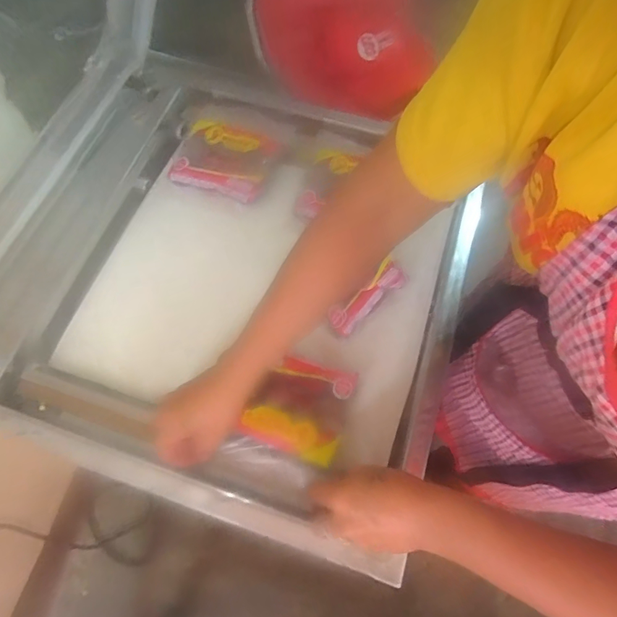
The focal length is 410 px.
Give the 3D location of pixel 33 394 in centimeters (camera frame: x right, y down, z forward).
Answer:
(-31.3, 9.7, 46.9)

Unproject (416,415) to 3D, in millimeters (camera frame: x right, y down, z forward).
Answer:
(120, 118, 457)

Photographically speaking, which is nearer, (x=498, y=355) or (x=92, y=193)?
(x=498, y=355)

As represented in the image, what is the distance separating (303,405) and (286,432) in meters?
0.033

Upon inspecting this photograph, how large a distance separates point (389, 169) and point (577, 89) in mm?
133

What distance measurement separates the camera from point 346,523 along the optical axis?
1.115 feet

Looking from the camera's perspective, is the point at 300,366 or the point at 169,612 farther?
the point at 169,612

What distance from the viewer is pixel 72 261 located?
545 millimetres

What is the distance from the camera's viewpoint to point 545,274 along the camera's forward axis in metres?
0.268

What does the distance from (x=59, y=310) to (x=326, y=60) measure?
797mm

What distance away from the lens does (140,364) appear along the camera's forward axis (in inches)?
19.41

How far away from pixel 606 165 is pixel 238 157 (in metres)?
0.476

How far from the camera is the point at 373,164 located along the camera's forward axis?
1.019ft

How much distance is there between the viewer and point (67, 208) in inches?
21.89

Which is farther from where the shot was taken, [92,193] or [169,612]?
[169,612]

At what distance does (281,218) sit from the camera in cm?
55.9

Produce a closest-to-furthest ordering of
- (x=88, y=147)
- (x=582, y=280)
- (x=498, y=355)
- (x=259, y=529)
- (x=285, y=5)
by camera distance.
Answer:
1. (x=582, y=280)
2. (x=259, y=529)
3. (x=498, y=355)
4. (x=88, y=147)
5. (x=285, y=5)

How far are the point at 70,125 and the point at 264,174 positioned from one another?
245 mm

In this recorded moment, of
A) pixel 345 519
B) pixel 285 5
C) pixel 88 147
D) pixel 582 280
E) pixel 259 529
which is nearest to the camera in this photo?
pixel 582 280

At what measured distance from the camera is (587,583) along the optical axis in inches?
10.56

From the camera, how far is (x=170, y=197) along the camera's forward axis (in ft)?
1.848

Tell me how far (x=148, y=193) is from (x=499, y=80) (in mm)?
479

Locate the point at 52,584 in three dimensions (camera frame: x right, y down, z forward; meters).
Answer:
(-0.595, 0.641, 0.959)
